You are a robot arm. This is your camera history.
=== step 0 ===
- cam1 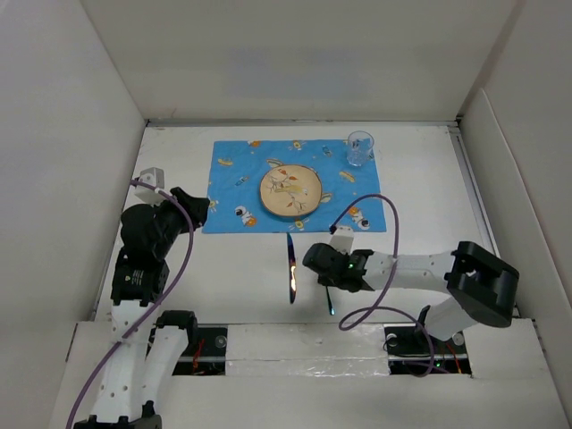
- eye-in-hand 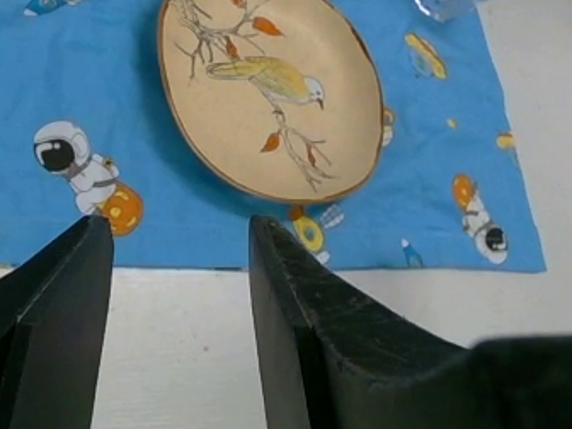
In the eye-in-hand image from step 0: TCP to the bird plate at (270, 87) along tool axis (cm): 28
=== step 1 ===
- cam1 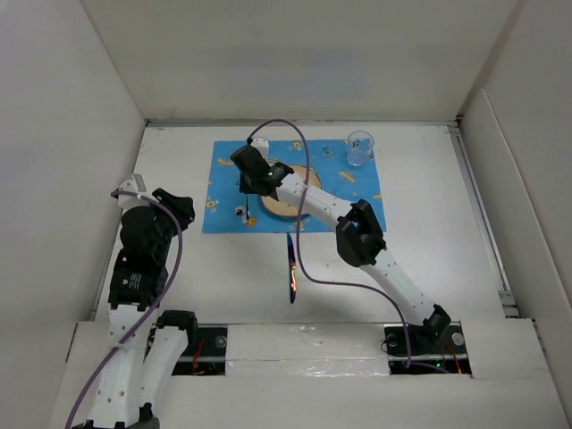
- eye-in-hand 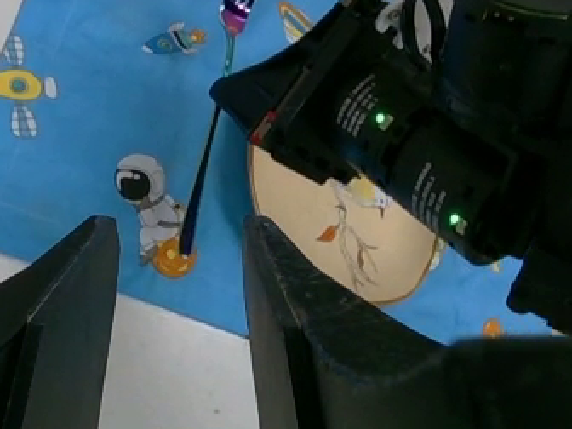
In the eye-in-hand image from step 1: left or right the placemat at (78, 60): left
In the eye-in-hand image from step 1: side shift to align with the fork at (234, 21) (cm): right by 3
